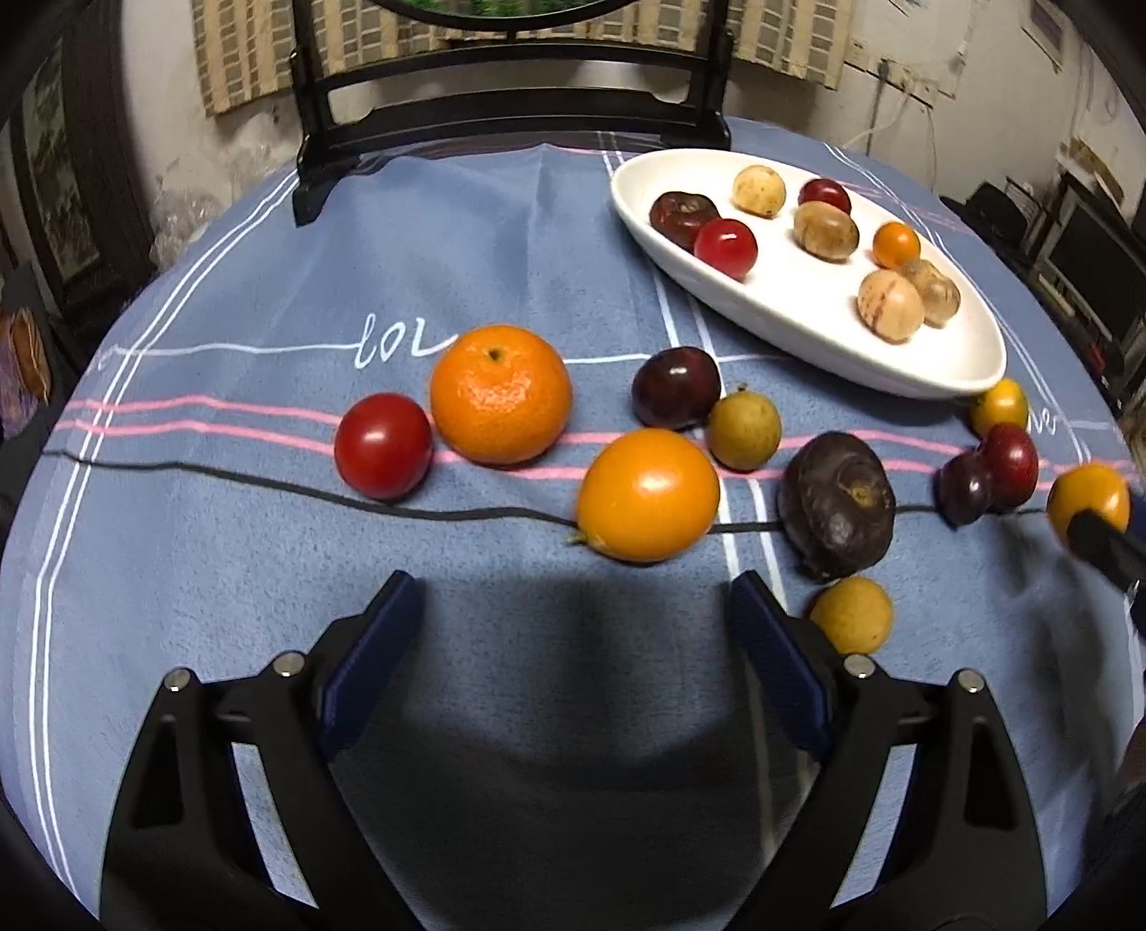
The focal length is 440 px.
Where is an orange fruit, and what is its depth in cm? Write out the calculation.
Pixel: (647, 494)
Opposite edges: (624, 561), (675, 432)
Apparent size = √((675 - 624)² + (561 - 432)²) = 139 px
Actual size ≈ 3.6 cm
Distance = focal length · actual size / apparent size = 440 · 3.6 / 139 = 11.4 cm
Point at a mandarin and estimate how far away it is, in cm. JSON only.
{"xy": [500, 403], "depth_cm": 12.2}
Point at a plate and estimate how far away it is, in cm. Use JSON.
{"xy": [788, 315], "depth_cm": 13.6}
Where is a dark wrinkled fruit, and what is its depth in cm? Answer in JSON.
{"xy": [836, 503], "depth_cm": 11.2}
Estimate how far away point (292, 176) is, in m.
0.29
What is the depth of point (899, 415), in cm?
15.9
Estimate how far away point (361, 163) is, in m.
0.32
